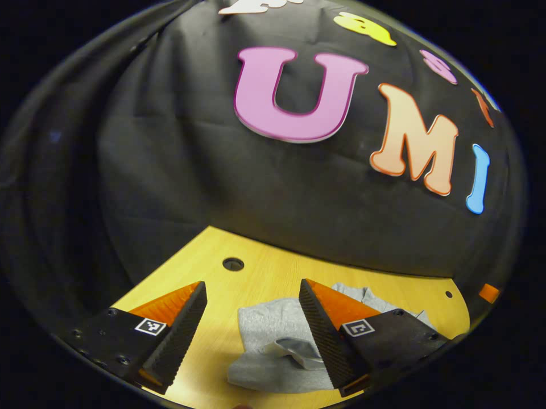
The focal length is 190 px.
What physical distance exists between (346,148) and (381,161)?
0.10m

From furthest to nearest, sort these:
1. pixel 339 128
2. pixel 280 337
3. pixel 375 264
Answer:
1. pixel 375 264
2. pixel 339 128
3. pixel 280 337

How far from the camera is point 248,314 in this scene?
243 millimetres

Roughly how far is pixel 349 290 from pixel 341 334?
0.35m

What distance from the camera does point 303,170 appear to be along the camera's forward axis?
40.9 centimetres

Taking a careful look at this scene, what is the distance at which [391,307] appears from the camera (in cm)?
27.8

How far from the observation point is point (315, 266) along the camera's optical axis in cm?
43.4

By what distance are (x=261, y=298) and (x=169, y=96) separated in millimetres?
579

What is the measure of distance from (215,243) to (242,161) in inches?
9.48

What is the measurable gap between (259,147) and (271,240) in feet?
0.92

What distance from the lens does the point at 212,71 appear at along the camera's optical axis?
31.4 centimetres

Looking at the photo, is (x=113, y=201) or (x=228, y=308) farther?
(x=113, y=201)

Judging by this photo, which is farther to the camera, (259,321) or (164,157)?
(164,157)

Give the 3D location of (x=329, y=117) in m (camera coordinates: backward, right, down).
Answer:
(-0.349, 0.129, -0.217)

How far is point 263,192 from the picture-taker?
0.44 metres

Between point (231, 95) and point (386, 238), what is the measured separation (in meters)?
0.60

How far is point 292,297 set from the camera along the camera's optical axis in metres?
0.32

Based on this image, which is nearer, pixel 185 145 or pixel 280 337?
pixel 280 337

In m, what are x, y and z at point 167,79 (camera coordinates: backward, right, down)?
(-0.312, -0.269, -0.385)

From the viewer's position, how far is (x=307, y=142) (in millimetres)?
380

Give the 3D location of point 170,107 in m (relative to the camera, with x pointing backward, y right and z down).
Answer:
(-0.349, -0.256, -0.289)

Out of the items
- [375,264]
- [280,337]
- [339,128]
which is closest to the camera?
[280,337]

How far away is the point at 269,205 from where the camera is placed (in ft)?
1.49
